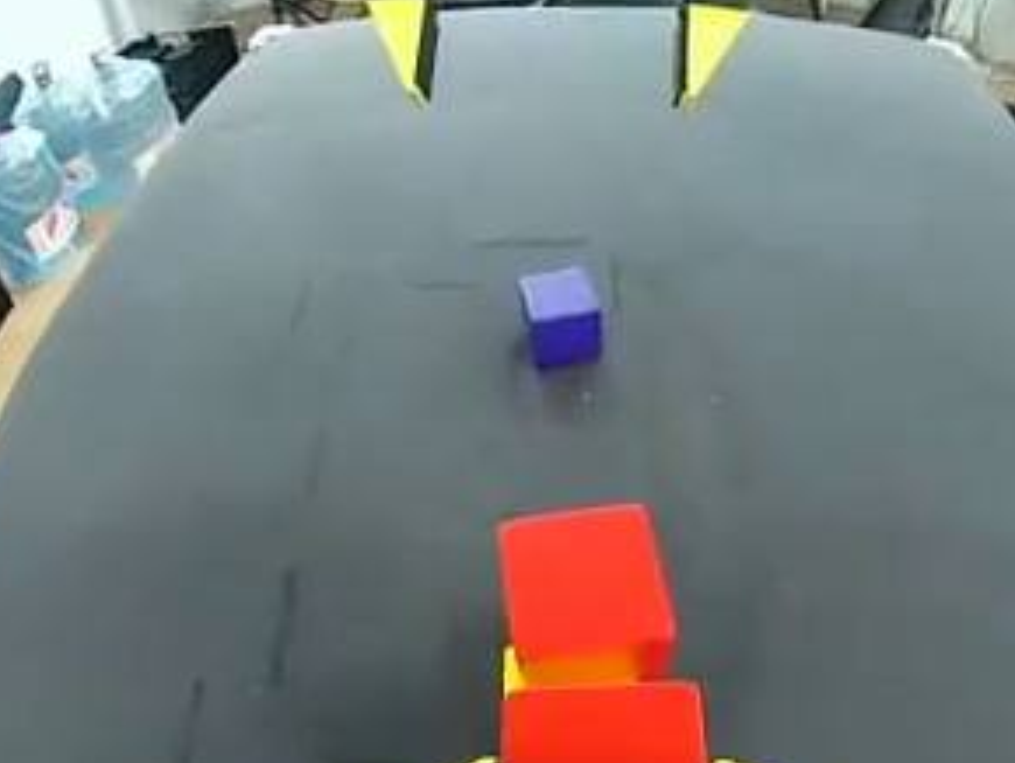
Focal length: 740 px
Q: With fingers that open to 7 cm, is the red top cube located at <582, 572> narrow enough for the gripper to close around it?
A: Yep.
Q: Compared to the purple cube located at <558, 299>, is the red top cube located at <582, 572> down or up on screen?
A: down
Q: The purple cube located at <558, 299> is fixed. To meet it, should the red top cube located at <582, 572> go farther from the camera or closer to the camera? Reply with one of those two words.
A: farther
